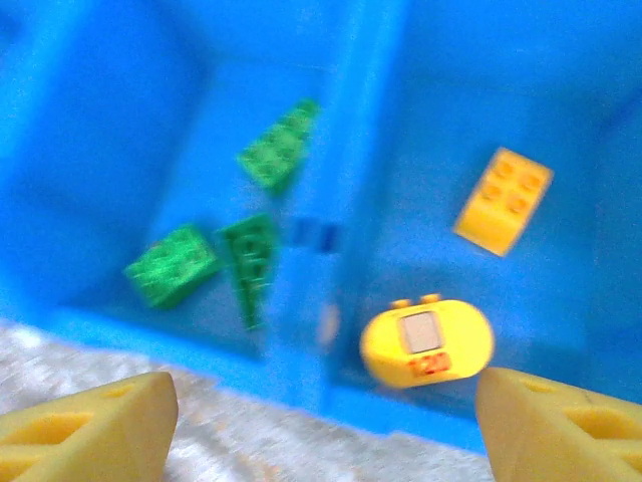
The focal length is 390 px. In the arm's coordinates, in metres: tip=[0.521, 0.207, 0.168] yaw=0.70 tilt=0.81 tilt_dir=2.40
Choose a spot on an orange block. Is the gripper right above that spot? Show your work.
Orange block: pixel (502, 201)
Where the gripper would land: (353, 388)
Offset right in the picture ≈ 0.085 m
Offset up in the picture ≈ 0.097 m
Picture right, in the arm's axes = (cos(yaw), sin(yaw)) = (cos(0.70), sin(0.70)) = (0.765, 0.644)
Picture up, in the arm's axes = (-sin(yaw), cos(yaw)) = (-0.644, 0.765)
Move = offset right × picture right + offset up × picture up = 0.085 × (0.765, 0.644) + 0.097 × (-0.644, 0.765) = (0.003, 0.129) m
New position = tip + move = (0.521, 0.207) + (0.003, 0.129) = (0.524, 0.336) m
Distance to move = √(0.003² + 0.129²) = 0.129 m
Lined up (within 0.02 m)? 0.129 ≥ 0.02, so no
